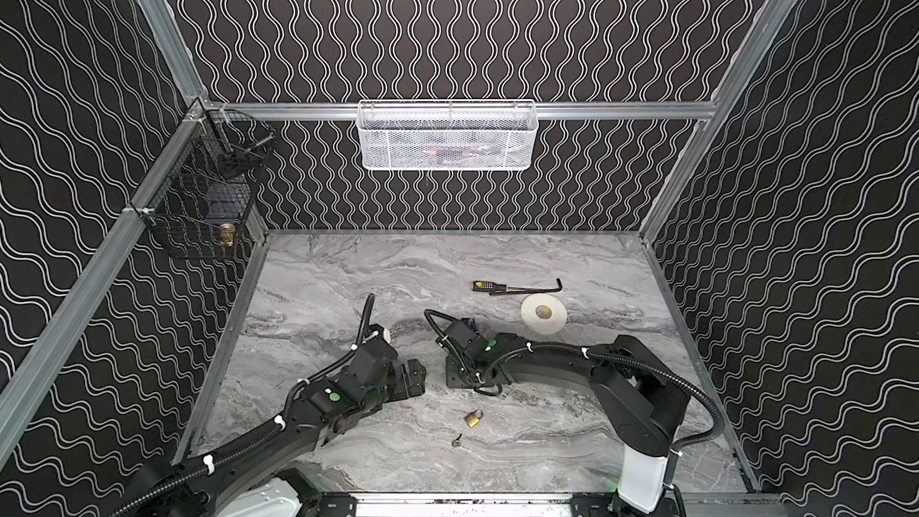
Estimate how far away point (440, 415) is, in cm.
88.2
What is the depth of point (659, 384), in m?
0.522
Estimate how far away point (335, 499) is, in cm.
77.1
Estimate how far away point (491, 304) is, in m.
1.064
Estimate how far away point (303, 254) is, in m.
1.173
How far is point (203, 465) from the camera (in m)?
0.444
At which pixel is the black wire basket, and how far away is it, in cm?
(199, 201), 95.6 cm
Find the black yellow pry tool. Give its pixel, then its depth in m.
(491, 288), 1.069 m
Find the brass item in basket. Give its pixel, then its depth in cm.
(227, 229), 82.0 cm
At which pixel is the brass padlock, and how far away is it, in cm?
(472, 419), 86.6 cm
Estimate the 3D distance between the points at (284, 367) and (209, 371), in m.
0.205
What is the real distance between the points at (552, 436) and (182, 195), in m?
0.954
